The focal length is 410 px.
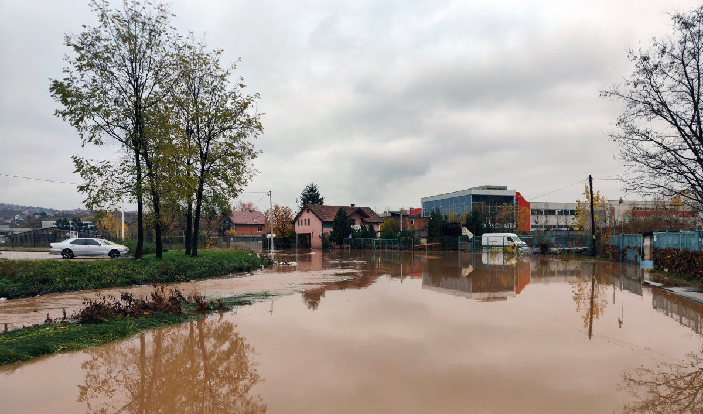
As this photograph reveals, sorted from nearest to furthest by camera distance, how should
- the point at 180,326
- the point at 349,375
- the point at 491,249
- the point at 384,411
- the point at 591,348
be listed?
the point at 384,411 → the point at 349,375 → the point at 591,348 → the point at 180,326 → the point at 491,249

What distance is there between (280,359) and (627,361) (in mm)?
5808

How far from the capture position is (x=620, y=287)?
15820 mm

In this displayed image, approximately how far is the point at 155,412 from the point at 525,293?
12.5m

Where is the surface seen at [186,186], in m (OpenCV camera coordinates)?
(-8.50, -1.05, 21.08)

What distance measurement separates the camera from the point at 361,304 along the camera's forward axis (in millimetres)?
12383

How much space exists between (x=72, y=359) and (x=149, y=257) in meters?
16.0

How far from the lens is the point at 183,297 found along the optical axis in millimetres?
12758

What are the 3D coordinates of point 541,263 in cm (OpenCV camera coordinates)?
(1286, 384, 2775)

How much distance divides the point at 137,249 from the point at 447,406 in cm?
1997

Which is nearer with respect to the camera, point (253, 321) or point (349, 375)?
point (349, 375)

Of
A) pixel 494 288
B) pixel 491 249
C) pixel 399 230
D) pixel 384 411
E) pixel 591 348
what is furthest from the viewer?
pixel 399 230

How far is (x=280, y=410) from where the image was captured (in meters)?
5.00

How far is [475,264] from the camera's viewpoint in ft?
91.4

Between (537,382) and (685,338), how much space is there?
186 inches

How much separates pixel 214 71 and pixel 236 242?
142ft

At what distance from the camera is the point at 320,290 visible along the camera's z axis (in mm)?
15750

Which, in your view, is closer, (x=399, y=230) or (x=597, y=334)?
(x=597, y=334)

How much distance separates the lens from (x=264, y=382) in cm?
592

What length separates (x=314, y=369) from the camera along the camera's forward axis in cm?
646

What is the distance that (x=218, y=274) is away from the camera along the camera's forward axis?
874 inches

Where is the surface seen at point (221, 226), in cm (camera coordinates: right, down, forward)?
(-2450, 374, 7712)

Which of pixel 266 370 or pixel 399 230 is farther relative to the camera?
pixel 399 230
